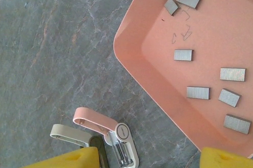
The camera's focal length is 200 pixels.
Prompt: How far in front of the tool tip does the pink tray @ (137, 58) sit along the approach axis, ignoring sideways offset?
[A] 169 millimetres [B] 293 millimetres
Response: [A]

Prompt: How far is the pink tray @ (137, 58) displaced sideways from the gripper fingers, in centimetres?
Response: 1.6 centimetres to the left

